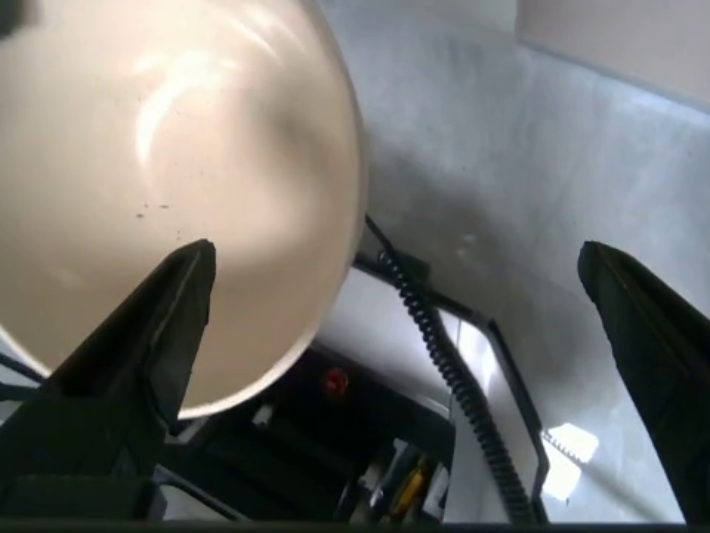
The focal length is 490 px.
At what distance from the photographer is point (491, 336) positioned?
18.50 inches

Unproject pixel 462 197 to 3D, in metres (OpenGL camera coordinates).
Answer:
(0.154, 0.099, -0.694)

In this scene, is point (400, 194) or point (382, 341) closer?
point (382, 341)

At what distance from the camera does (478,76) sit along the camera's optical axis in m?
0.669

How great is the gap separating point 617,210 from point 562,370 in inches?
9.09

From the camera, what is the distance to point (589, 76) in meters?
0.629

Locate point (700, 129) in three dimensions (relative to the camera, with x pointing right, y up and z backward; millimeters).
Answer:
(435, 173, -599)

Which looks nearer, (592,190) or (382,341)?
(382,341)

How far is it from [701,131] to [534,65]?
224 millimetres

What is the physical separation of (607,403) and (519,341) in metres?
0.142

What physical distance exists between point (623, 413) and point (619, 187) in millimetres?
308

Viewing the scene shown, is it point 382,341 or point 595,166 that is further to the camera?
point 595,166

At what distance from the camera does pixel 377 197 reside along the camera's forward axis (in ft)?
2.394

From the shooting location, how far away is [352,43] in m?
0.715

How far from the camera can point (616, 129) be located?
626 mm

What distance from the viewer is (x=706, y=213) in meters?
0.606

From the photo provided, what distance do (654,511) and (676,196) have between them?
0.435m

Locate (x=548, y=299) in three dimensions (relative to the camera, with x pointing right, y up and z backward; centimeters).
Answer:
(27.0, -4.6, -67.3)

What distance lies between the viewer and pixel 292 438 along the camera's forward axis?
0.509 m

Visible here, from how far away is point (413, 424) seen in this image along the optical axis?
0.503 metres

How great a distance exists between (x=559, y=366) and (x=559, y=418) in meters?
0.077
